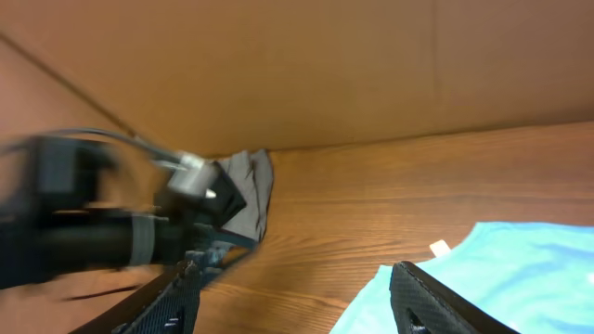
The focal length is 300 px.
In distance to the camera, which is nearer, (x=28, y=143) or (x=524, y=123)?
(x=28, y=143)

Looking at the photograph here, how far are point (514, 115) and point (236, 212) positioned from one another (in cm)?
61.9

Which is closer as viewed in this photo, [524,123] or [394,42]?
[394,42]

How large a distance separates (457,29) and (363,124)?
0.277 metres

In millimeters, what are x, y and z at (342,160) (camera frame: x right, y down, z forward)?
(118, -14, 749)

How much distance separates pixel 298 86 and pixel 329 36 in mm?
139

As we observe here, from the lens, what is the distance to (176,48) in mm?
578

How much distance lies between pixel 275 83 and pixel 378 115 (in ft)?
0.763

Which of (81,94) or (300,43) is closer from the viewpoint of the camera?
(300,43)

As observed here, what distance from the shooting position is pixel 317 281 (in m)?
0.597

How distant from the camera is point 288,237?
684 millimetres

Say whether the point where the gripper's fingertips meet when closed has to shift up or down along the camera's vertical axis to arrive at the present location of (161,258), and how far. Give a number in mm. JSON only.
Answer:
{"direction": "down", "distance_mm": 60}

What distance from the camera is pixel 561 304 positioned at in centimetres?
42.9

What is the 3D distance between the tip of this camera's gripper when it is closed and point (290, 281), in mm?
564

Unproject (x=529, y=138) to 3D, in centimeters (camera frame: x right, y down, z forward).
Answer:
(46.1, -5.3, 58.5)

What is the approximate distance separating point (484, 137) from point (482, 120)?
0.038 m

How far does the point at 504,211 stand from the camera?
0.529m

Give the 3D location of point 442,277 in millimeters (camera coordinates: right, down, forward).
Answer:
(252, 191, 510)

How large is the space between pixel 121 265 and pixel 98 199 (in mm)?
68

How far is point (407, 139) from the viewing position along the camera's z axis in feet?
2.307

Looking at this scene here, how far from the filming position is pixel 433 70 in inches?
20.72

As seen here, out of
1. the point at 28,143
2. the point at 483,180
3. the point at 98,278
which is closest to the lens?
the point at 28,143

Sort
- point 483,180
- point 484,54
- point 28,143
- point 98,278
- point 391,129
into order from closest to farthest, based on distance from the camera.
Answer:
1. point 28,143
2. point 484,54
3. point 483,180
4. point 391,129
5. point 98,278

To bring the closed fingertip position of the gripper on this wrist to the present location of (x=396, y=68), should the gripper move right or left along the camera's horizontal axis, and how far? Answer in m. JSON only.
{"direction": "right", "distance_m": 0.182}

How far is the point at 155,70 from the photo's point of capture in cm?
64.9

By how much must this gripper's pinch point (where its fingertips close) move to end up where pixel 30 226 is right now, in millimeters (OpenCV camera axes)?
(-214, 15, 146)

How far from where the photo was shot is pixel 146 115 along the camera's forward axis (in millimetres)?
821
